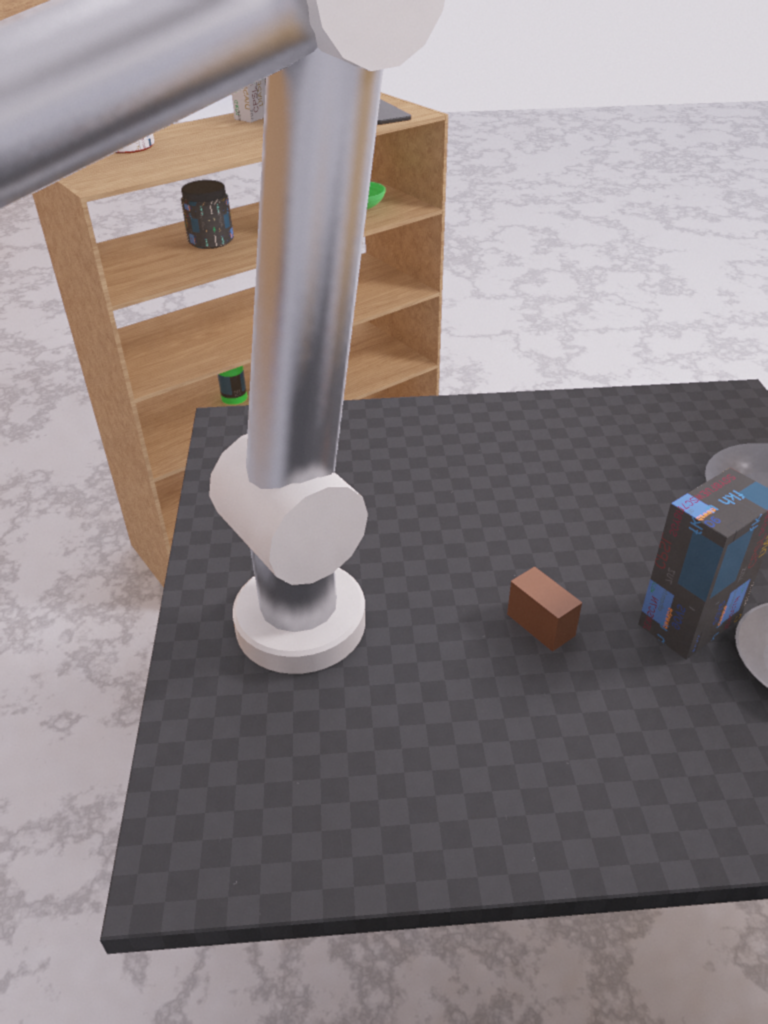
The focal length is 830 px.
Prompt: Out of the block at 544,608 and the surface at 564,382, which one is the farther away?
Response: the surface at 564,382

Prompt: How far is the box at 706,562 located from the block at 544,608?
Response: ~166 millimetres

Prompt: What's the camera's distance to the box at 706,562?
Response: ~793 millimetres

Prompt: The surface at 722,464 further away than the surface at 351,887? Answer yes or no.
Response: yes

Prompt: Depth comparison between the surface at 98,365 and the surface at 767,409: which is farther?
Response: the surface at 98,365

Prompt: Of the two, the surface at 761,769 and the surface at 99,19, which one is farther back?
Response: the surface at 761,769

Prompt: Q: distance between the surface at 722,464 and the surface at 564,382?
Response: ~1435 millimetres

